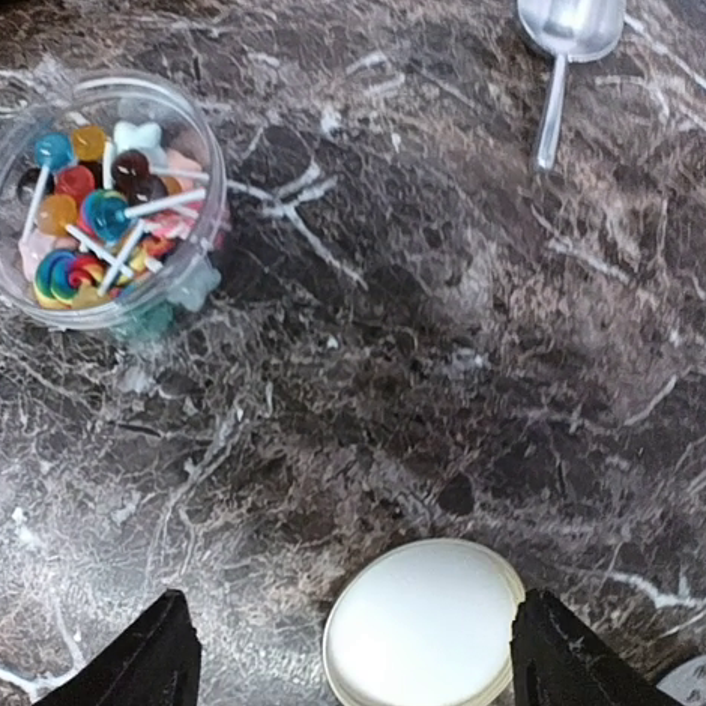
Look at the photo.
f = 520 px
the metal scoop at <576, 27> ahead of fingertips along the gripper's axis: 20.6 centimetres
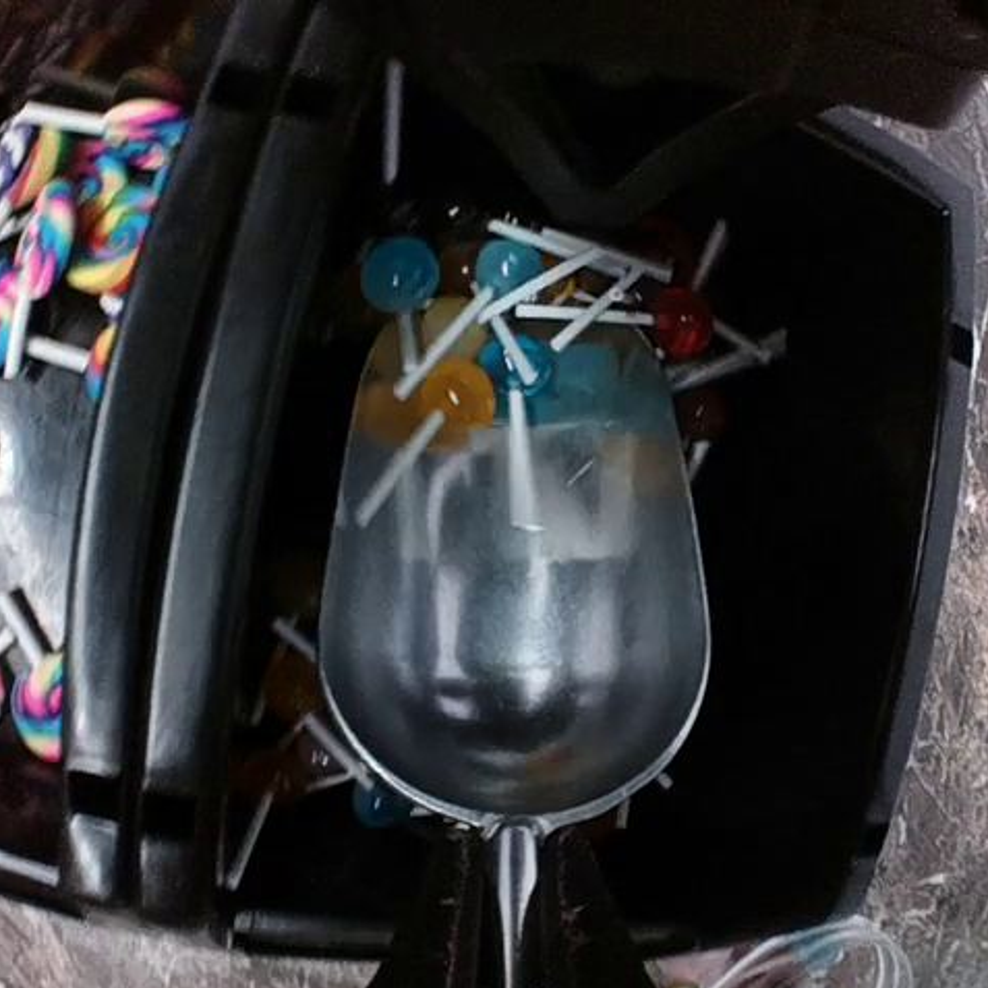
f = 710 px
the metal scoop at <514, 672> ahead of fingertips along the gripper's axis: 2.2 centimetres
